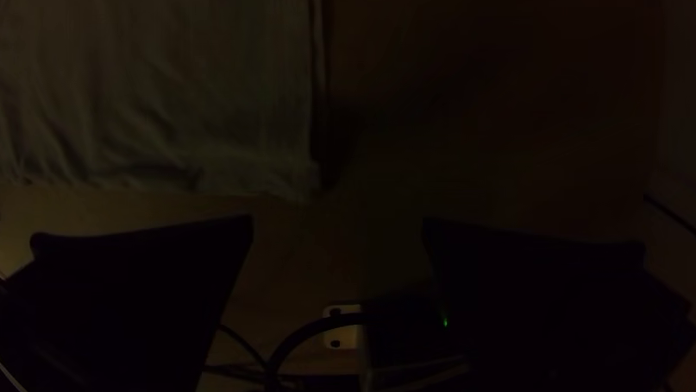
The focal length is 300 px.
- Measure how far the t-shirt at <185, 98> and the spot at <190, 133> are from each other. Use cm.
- 1.8 cm
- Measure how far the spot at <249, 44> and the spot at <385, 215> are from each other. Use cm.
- 11.3 cm
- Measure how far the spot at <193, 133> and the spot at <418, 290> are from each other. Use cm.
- 17.0 cm
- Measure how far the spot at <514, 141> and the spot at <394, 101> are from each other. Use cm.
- 7.6 cm
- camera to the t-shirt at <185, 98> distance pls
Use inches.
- 5.0 in
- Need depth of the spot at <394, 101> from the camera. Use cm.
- 13.5 cm
